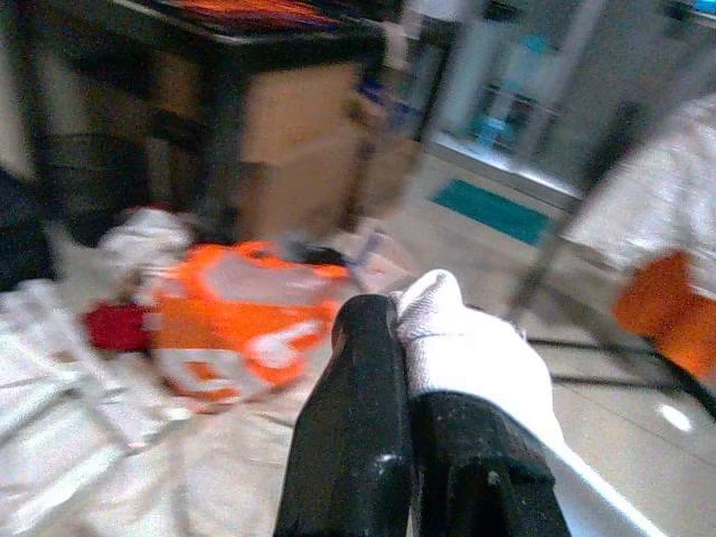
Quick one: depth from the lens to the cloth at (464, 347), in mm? 78 millimetres
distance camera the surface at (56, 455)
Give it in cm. 81.7 centimetres
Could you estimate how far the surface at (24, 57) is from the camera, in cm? 111.4 centimetres
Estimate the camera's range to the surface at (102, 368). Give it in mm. 891 millimetres
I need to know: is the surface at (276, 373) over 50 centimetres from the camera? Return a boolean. True
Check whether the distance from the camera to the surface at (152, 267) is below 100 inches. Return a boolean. True
